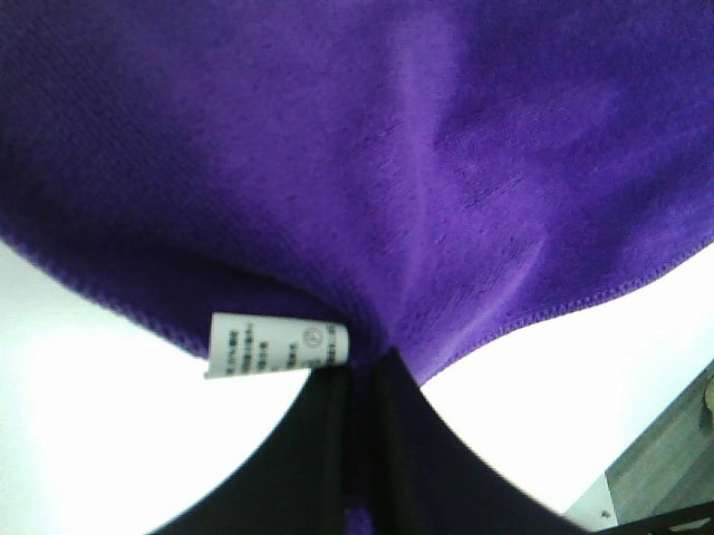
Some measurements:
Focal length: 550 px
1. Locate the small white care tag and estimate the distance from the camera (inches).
<277, 347>, 3.9 inches
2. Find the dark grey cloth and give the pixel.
I'd need a view that shows the dark grey cloth, and this one doesn't.
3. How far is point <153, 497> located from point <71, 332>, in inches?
They're about 2.4 inches apart.
